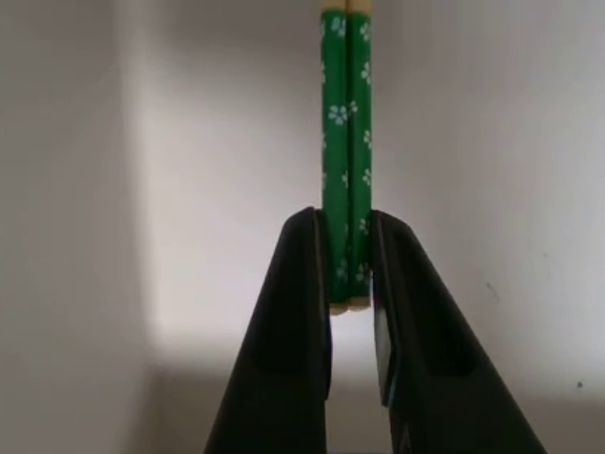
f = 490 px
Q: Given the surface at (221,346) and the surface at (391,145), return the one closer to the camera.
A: surface at (391,145)
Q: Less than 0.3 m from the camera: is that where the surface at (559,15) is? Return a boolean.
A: true
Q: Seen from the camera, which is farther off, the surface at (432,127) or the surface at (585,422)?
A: surface at (585,422)
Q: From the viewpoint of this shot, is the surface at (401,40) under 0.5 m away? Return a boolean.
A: true
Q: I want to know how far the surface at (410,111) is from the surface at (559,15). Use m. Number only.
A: 0.064
